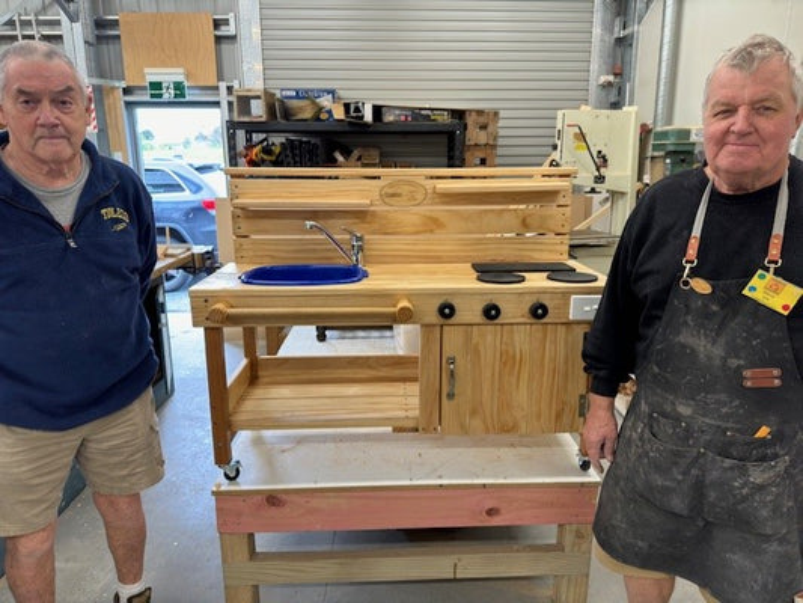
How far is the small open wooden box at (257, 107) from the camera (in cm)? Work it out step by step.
Opposite edges: (233, 105), (275, 105)
True size ≈ 34.8 cm
Size in pixels = 275 − 233 = 42 px
Focal length ≈ 560 px
Depth = focal length × true size / size in pixels = 560 × 34.8 / 42 = 464.0 cm
